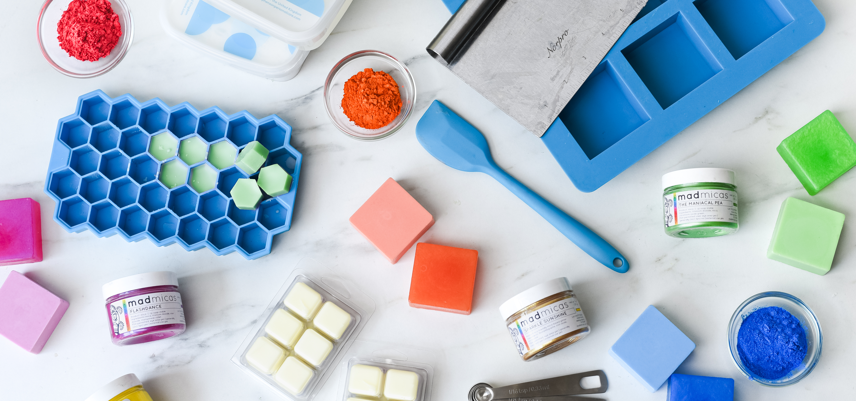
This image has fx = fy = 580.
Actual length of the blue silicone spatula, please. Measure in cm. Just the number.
21
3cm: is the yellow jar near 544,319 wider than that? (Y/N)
Y
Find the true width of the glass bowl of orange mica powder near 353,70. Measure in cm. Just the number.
8
